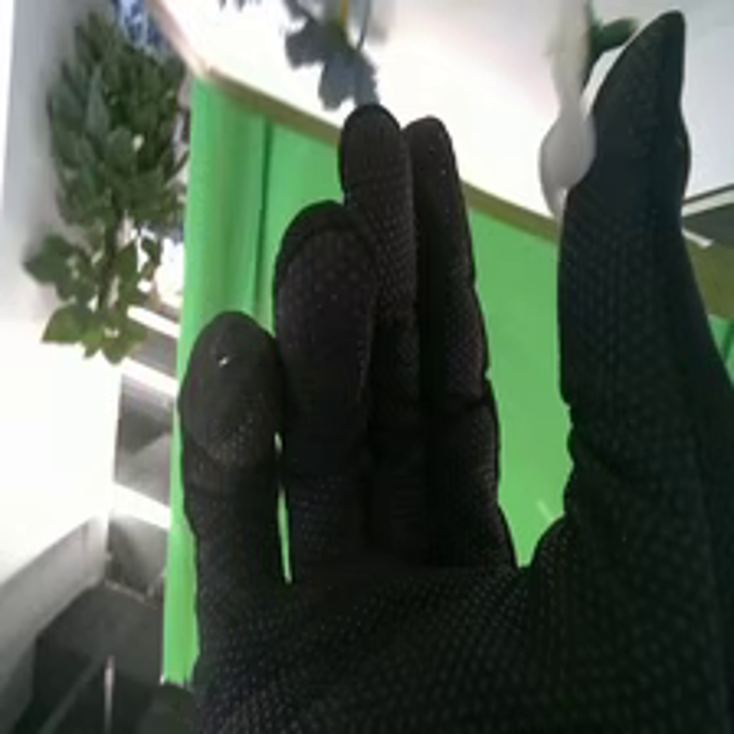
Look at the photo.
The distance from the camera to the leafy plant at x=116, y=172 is 241 centimetres.
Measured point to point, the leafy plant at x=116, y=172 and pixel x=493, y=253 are 247 centimetres apart.
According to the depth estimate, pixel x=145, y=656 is 281 centimetres from the camera.
